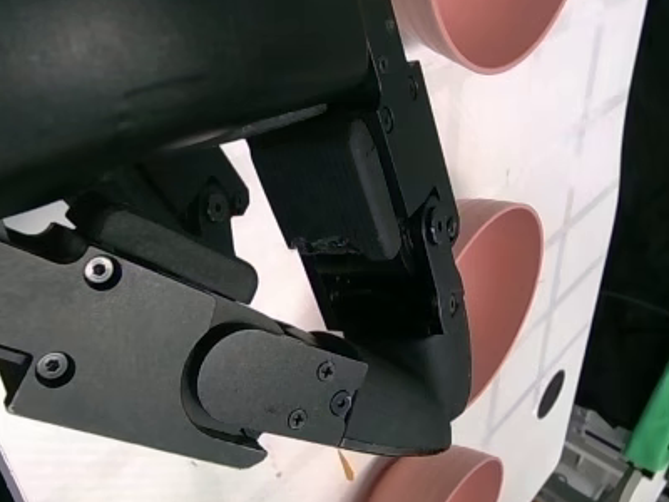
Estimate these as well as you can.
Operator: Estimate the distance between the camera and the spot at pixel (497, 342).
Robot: 35.9 cm.
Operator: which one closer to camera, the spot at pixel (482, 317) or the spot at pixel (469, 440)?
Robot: The spot at pixel (482, 317).
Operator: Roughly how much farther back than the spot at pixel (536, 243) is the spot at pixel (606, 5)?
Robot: 9.0 cm.
